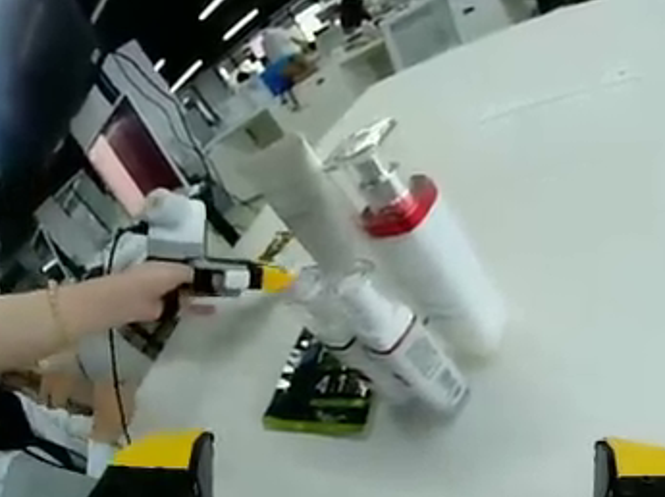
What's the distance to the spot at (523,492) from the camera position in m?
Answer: About 0.172 metres
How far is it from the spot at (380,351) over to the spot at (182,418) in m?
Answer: About 0.350 metres
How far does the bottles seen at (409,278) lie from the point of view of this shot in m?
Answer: About 0.220 metres
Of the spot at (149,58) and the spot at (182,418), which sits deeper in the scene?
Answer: The spot at (149,58)
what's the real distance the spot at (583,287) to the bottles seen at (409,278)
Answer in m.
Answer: About 0.136 metres
